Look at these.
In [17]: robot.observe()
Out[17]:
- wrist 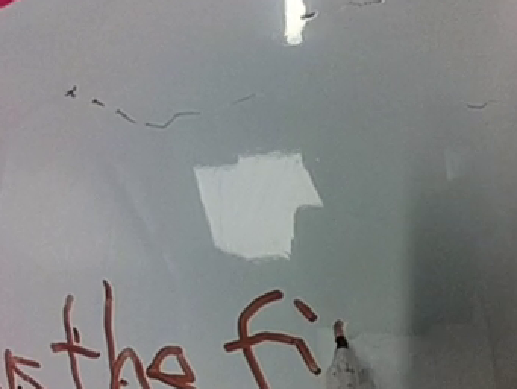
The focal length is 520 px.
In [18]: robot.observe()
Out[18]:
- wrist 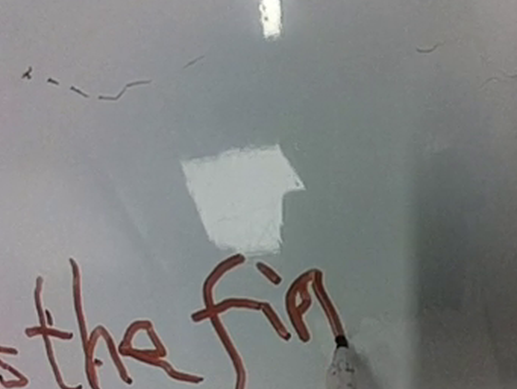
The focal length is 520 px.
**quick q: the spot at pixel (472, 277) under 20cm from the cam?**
yes

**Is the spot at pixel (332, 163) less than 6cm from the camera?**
no

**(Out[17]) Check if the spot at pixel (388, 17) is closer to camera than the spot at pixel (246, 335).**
yes

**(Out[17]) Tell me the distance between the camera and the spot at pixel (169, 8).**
13.1cm

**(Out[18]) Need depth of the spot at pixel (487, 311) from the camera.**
12.9cm

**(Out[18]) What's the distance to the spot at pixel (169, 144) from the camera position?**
13.5cm

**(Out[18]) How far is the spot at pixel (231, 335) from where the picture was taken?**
14.4cm

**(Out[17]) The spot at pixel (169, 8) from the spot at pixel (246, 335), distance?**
9.1cm

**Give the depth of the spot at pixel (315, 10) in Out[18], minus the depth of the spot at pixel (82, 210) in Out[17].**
-2.5cm

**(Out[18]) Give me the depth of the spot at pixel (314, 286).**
13.7cm

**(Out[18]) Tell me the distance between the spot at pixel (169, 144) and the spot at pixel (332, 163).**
4.3cm

